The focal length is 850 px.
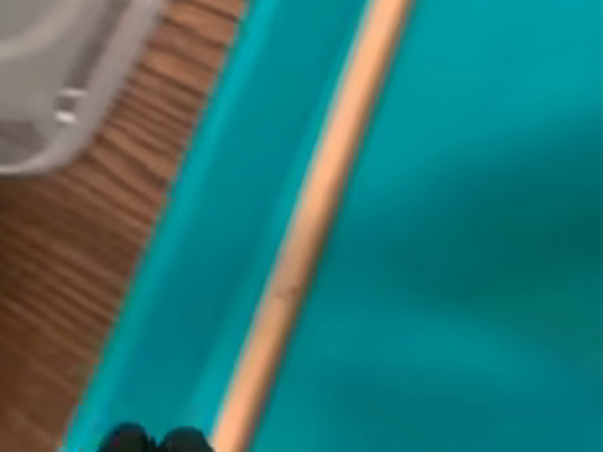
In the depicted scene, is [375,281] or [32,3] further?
[32,3]

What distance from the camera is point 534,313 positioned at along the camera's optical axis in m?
0.153

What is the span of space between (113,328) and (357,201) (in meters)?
0.054

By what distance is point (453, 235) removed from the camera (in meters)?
0.159

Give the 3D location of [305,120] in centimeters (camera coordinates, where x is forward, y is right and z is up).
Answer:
(16.9, 0.0, 2.1)

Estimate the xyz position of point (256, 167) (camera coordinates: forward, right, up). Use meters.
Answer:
(0.170, -0.009, 0.012)

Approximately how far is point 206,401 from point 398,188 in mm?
57

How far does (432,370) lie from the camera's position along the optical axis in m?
0.158

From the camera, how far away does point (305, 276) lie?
166 millimetres

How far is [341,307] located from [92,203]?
2.47 inches

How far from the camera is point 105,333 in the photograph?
184 millimetres

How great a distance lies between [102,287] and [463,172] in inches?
3.18

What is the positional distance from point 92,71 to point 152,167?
0.026m

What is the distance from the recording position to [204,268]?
0.559ft

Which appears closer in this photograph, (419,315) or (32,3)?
(419,315)

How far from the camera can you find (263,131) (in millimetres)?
169

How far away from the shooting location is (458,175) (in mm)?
159

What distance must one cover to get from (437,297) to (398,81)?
41 millimetres

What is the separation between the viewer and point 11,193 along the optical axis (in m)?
0.196

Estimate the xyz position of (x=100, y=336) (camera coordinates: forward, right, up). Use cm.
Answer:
(18.4, -4.5, -2.4)

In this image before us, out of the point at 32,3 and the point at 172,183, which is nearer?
the point at 172,183
